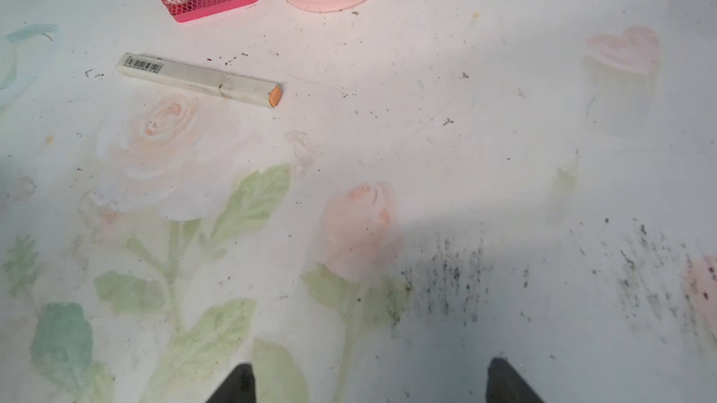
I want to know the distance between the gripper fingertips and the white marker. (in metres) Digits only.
0.210
